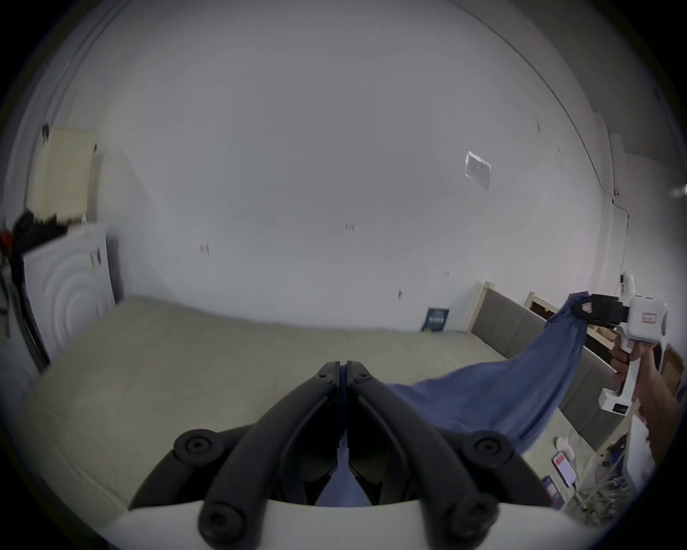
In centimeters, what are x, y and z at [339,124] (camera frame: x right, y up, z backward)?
(-2.1, 65.7, -72.8)

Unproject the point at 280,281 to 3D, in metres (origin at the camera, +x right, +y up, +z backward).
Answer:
(-0.290, -0.027, -0.908)

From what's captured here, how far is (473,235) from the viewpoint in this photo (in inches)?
40.68

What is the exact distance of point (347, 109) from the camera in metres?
0.71

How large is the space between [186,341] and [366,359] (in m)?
0.70

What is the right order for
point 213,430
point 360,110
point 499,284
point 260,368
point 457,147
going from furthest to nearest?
point 499,284, point 457,147, point 360,110, point 260,368, point 213,430

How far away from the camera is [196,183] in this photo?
0.69m

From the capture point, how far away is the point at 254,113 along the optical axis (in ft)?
2.10

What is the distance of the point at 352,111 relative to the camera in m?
0.71

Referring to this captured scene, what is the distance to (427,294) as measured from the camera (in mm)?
1093

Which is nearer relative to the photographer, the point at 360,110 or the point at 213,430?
the point at 213,430

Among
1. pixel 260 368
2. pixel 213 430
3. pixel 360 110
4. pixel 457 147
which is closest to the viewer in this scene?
pixel 213 430

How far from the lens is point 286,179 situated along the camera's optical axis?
30.46 inches

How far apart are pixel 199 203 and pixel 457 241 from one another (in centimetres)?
132.1

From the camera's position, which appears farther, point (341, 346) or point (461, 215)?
point (461, 215)

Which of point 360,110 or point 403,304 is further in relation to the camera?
point 403,304

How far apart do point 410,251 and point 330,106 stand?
0.79 metres

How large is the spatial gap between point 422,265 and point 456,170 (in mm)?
554

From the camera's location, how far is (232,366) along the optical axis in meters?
0.56

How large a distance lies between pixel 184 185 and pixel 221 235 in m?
0.31

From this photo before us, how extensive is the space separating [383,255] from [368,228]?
15.4 cm

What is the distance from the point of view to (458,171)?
890 millimetres

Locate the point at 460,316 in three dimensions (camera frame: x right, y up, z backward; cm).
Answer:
(78.6, -27.5, -120.8)
